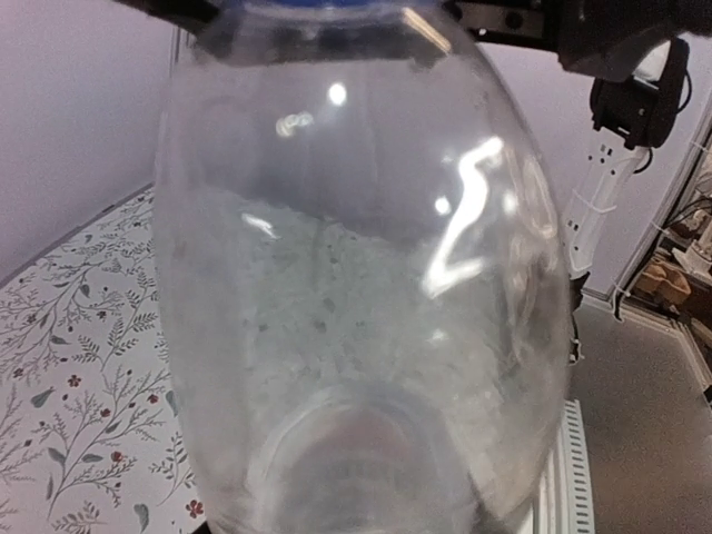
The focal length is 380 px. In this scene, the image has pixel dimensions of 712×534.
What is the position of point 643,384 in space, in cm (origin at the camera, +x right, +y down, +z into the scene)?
(50.4, 21.2, 50.1)

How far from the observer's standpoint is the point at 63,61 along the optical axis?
1.336 ft

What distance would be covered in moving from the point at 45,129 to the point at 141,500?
20.89 inches

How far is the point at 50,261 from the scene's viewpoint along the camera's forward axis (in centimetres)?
46.3

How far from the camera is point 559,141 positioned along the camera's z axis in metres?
0.595

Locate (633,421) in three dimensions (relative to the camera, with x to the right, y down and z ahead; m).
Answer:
(0.427, 0.242, 0.432)

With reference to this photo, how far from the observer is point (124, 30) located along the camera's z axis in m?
0.495

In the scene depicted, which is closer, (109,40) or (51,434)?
(51,434)

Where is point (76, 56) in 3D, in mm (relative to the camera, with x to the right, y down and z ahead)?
(-434, -324, 425)

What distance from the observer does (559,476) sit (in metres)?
0.352

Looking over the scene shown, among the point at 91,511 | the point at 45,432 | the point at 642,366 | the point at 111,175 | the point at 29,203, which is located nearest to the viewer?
the point at 91,511

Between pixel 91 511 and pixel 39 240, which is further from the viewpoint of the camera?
pixel 39 240

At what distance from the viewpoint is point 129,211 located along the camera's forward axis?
61.3 cm

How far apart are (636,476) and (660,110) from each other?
0.453m

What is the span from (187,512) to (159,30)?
777 millimetres

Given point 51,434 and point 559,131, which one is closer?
point 51,434

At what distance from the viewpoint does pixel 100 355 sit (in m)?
0.369

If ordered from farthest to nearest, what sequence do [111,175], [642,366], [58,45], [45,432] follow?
[111,175] → [642,366] → [58,45] → [45,432]

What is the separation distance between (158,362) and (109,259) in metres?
0.222

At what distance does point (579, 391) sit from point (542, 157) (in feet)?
1.348

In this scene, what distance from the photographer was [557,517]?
30.8 centimetres

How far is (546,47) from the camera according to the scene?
10.5 cm

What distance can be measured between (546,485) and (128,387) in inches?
18.84
